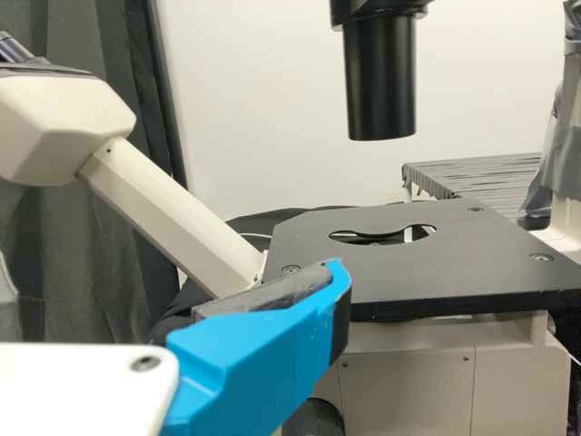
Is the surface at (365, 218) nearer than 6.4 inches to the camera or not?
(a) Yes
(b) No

(b) No

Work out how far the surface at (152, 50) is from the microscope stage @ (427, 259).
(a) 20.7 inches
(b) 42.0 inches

(b) 42.0 inches

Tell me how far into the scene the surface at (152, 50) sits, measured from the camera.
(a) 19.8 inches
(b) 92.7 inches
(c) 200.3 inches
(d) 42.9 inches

(d) 42.9 inches

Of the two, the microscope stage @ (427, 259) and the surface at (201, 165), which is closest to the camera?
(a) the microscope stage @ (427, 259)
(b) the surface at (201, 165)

(a) the microscope stage @ (427, 259)

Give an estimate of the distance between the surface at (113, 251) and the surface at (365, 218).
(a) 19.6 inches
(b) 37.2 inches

(b) 37.2 inches

